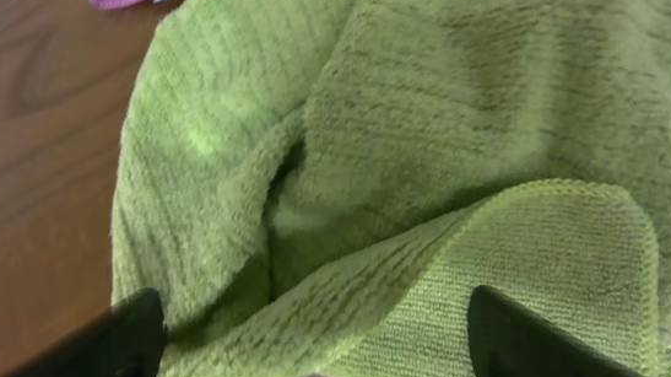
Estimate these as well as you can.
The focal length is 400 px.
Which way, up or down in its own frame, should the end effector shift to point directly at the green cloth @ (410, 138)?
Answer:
Up
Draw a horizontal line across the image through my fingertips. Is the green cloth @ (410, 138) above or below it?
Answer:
Above
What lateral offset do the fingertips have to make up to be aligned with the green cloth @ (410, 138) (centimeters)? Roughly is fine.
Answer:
3 cm to the right
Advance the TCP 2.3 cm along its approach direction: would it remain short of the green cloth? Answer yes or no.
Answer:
Yes
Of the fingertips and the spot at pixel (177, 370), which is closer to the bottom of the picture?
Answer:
The spot at pixel (177, 370)
